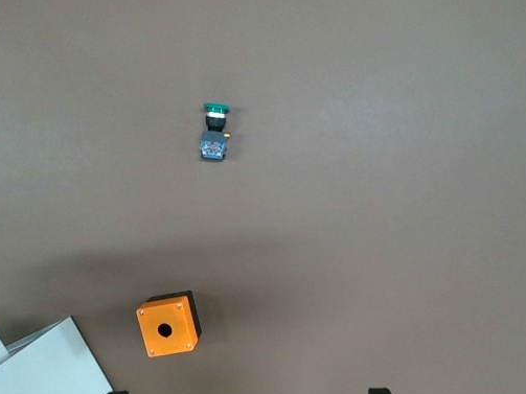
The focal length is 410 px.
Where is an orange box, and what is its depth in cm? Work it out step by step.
Location: (167, 316)
Edges: (141, 331), (197, 318)
Size in the image = sqrt((197 - 141)^2 + (331 - 318)^2) = 57 px
True size ≈ 8.6 cm
Depth = focal length * true size / size in the image = 410 * 8.6 / 57 = 61.9 cm
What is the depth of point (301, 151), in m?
0.613
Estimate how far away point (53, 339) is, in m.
0.608
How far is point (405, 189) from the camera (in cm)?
61.8
